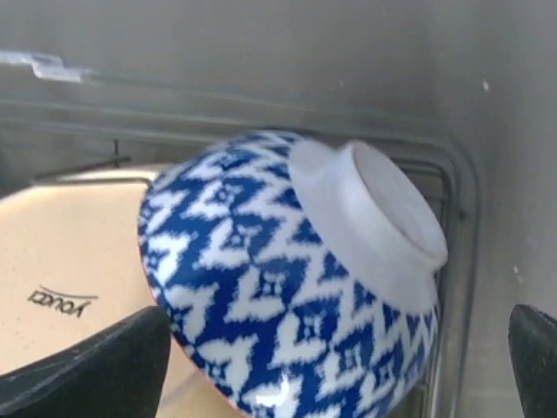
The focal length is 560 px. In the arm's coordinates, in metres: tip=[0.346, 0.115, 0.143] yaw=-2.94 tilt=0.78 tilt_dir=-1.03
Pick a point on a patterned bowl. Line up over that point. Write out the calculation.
Patterned bowl: pixel (292, 250)
Where the gripper would land: (345, 312)
Gap right in the picture ≈ -0.014 m
Gap up in the picture ≈ 0.017 m
Picture right, in the arm's axes = (cos(yaw), sin(yaw)) = (cos(-2.94), sin(-2.94)) = (-0.980, -0.200)
Picture up, in the arm's axes = (-sin(yaw), cos(yaw)) = (0.200, -0.980)
Move = gap right × picture right + gap up × picture up = -0.014 × (-0.980, -0.200) + 0.017 × (0.200, -0.980) = (0.017, -0.014) m
New position = tip + move = (0.346, 0.115) + (0.017, -0.014) = (0.363, 0.101) m
Length of the move = √(0.017² + (-0.014)²) = 0.022 m
Lined up before moving (within 0.02 m)? 0.022 ≥ 0.02, so no
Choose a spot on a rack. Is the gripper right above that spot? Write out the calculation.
Rack: pixel (56, 128)
Where the gripper would land: (345, 312)
Gap right in the picture ≈ -0.217 m
Gap up in the picture ≈ 0.059 m
Picture right, in the arm's axes = (cos(yaw), sin(yaw)) = (cos(-2.94), sin(-2.94)) = (-0.980, -0.200)
Picture up, in the arm's axes = (-sin(yaw), cos(yaw)) = (0.200, -0.980)
Move = gap right × picture right + gap up × picture up = -0.217 × (-0.980, -0.200) + 0.059 × (0.200, -0.980) = (0.224, -0.014) m
New position = tip + move = (0.346, 0.115) + (0.224, -0.014) = (0.570, 0.101) m
Length of the move = √(0.224² + (-0.014)²) = 0.224 m
Lined up (within 0.02 m)? 0.224 ≥ 0.02, so no
